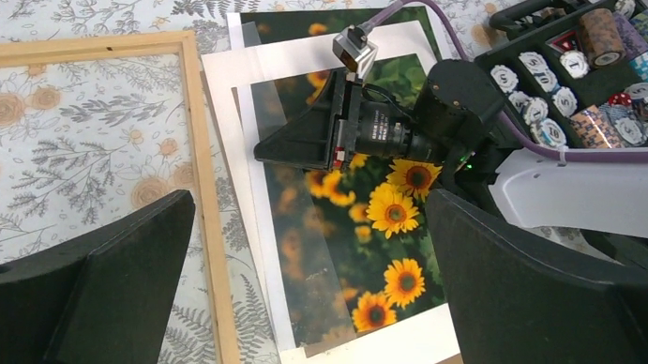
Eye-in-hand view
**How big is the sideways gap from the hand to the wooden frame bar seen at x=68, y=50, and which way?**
10.9 in left.

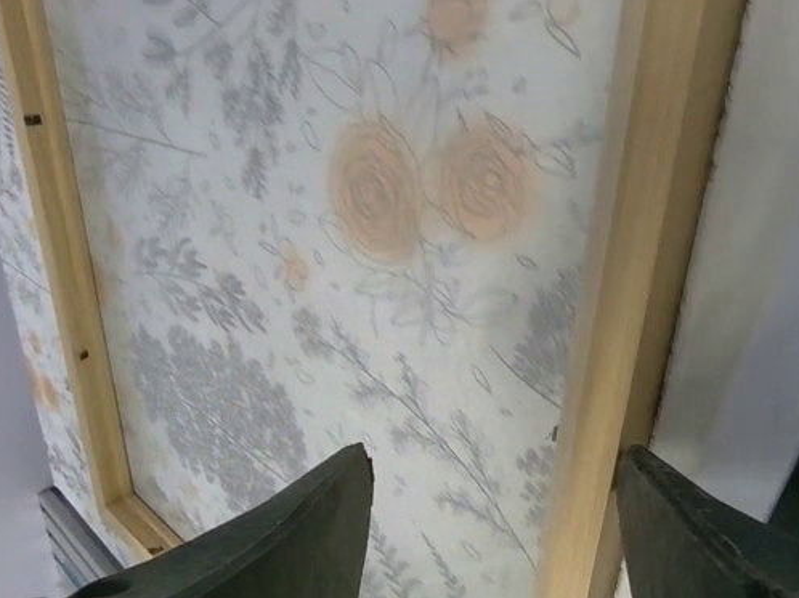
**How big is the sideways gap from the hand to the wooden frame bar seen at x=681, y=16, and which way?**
1.3 in right.

